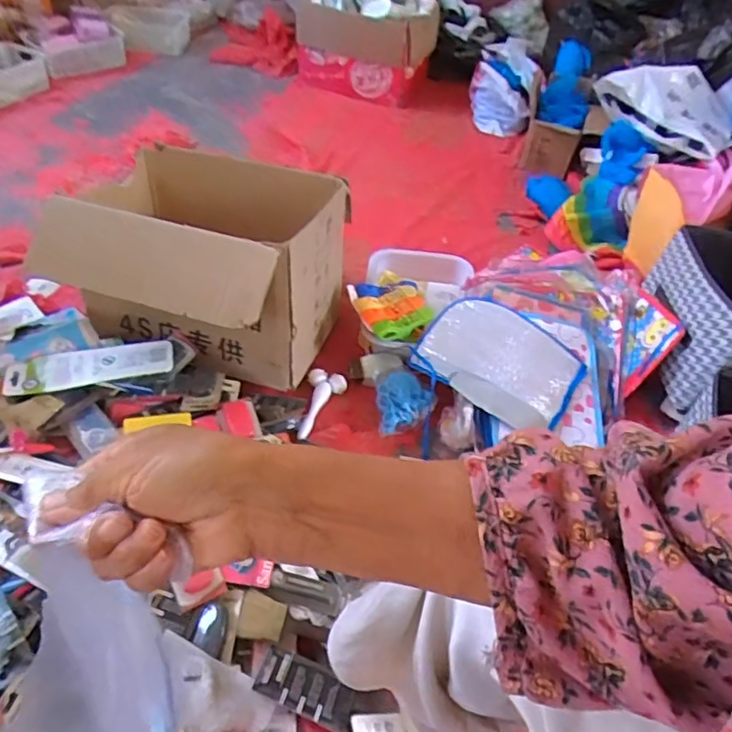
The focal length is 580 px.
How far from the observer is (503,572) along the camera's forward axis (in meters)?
0.28

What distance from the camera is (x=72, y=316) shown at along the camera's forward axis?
97.9cm

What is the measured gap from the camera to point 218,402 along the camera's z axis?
890mm

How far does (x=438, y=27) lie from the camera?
76.09 inches

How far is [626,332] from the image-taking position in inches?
42.57

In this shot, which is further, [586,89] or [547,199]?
[586,89]

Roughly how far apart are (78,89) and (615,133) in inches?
59.47

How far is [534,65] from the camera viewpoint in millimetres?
1697

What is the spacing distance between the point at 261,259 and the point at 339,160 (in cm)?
83.8

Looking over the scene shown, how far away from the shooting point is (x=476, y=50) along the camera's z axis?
70.17 inches

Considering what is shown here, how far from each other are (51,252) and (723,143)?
1539 mm

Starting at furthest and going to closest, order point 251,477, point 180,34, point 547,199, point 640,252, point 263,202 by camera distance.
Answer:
1. point 180,34
2. point 547,199
3. point 640,252
4. point 263,202
5. point 251,477

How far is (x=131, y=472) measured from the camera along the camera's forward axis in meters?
0.26

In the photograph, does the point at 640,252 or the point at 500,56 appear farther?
the point at 500,56

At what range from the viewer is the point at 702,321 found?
0.93m

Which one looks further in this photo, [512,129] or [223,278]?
[512,129]

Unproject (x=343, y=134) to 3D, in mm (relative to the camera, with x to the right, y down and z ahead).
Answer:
(-63, -654, 1645)

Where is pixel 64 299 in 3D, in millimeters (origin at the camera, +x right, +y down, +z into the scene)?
(-569, -126, 1099)

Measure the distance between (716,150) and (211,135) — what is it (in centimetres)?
131.9

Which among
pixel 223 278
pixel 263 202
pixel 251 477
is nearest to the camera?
pixel 251 477

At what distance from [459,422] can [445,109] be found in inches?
48.84

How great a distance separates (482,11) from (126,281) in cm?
194.0

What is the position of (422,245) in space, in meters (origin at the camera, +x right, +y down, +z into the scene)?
(0.130, -0.277, 1.338)
